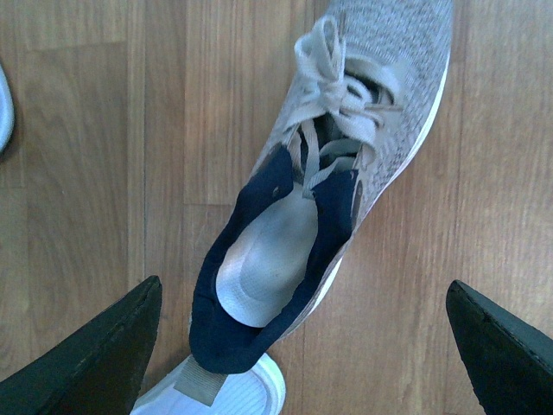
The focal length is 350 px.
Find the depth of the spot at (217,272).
Around 7.4 inches
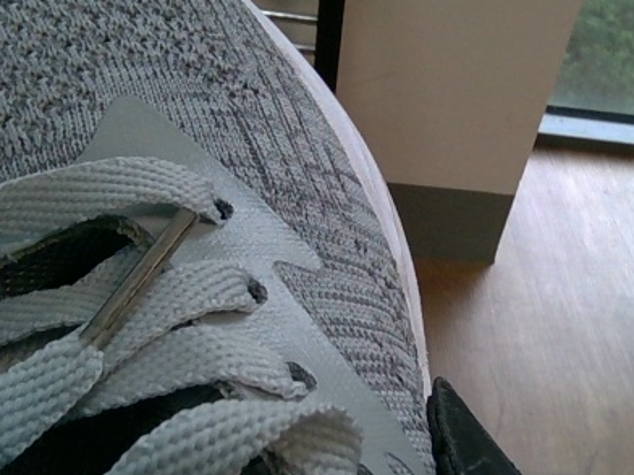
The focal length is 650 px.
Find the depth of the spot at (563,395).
Around 28.3 inches
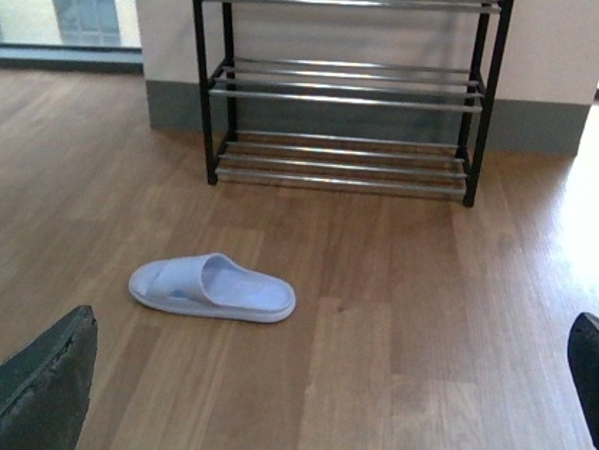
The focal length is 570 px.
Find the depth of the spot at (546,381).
Around 29.0 inches
